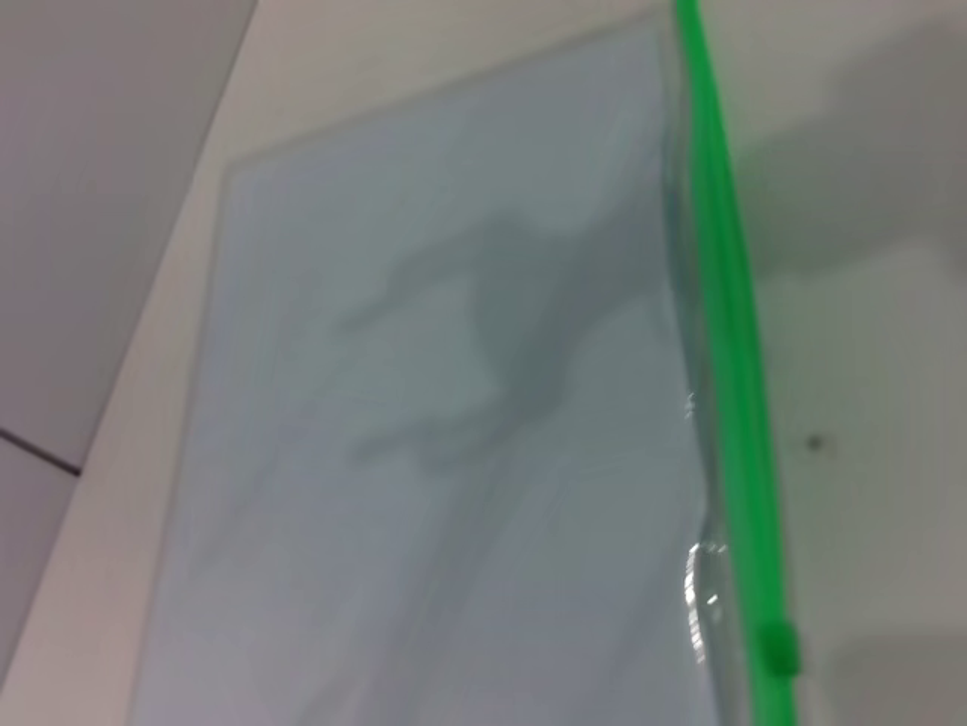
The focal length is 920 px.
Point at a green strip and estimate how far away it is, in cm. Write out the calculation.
Position in the image: (744, 446)
Opposite edges: (711, 365), (759, 359)
Apparent size = √((759 − 711)² + (365 − 359)²) = 48 px
Physical size ≈ 1.5 cm
Depth = focal length × physical size / apparent size = 920 × 1.5 / 48 = 28.8 cm
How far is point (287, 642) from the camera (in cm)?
31.7
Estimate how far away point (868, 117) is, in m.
0.32
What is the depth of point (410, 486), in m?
0.33
